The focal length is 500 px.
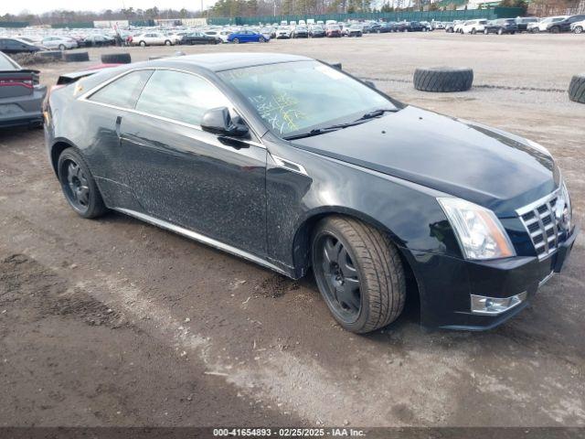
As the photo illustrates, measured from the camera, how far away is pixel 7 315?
337cm

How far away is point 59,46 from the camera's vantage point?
40781 millimetres

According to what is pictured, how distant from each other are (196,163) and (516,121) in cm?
692

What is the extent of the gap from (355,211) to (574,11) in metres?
74.0

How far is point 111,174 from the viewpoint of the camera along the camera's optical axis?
4301mm

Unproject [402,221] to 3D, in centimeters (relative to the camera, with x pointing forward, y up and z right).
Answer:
(260, -1, 58)

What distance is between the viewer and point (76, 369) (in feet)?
9.26

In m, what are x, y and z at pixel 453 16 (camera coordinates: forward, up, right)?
(69.12, 28.23, 22.49)

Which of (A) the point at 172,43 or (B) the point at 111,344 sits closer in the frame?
(B) the point at 111,344

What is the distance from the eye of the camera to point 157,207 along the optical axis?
4000mm

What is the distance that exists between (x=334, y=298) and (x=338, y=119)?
1288 millimetres

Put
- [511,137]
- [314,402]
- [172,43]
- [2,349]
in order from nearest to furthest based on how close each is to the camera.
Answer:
1. [314,402]
2. [2,349]
3. [511,137]
4. [172,43]

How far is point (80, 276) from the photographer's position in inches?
151

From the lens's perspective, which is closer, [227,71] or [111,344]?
[111,344]

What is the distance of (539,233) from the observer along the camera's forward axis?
8.70 feet

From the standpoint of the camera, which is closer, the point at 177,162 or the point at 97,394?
the point at 97,394

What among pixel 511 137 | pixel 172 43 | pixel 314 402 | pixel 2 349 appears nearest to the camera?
pixel 314 402

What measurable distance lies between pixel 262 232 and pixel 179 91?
4.42ft

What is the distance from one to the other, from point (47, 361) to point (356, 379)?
70.5 inches

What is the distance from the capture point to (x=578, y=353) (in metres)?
2.77

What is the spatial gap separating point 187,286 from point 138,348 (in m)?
0.74

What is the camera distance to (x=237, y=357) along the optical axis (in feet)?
9.44

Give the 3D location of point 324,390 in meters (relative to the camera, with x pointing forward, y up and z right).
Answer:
(2.60, -0.90, 0.17)
